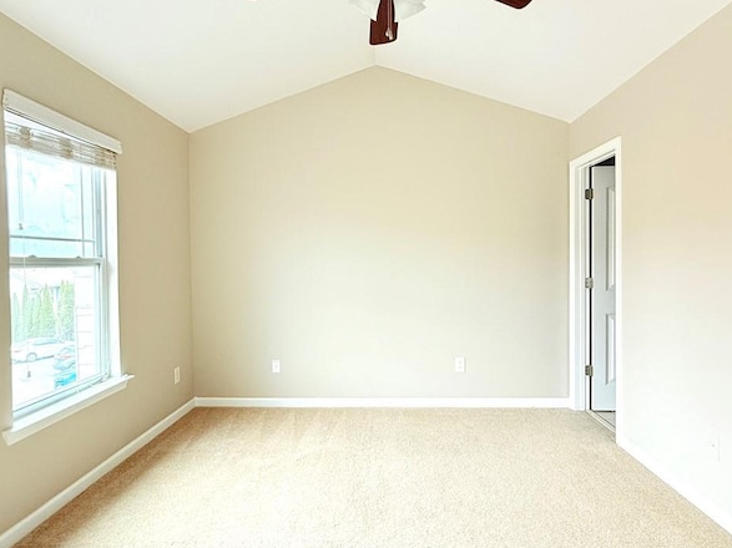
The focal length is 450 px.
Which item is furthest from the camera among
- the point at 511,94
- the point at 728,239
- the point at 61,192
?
the point at 511,94

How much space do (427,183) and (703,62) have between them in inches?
77.6

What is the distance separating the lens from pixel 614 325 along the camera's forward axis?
12.0 feet

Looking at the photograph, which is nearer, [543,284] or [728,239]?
[728,239]

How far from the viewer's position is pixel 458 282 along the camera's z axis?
3763 millimetres

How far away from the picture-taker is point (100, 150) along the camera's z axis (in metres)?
2.59

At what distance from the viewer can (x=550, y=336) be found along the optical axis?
3775 millimetres

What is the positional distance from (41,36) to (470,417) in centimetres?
359

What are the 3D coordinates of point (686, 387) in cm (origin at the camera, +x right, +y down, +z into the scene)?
(165, 59, 231)

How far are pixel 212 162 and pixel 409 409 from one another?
2.66m

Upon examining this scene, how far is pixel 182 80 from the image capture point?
2.99 metres

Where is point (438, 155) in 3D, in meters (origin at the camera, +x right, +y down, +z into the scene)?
(0.61, -1.00, 3.75)

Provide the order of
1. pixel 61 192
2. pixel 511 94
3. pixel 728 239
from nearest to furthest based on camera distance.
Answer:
pixel 728 239
pixel 61 192
pixel 511 94

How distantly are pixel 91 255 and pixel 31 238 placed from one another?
1.55 ft

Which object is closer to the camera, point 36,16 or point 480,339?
point 36,16

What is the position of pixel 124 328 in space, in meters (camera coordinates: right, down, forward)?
(-1.54, 0.34, 2.86)

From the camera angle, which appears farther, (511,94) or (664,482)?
(511,94)

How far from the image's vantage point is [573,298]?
3.67m

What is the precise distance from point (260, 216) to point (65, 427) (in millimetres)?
2071

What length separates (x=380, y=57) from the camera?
3591 mm

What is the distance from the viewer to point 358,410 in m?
3.72

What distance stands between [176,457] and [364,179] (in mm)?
2471

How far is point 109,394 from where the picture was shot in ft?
8.67
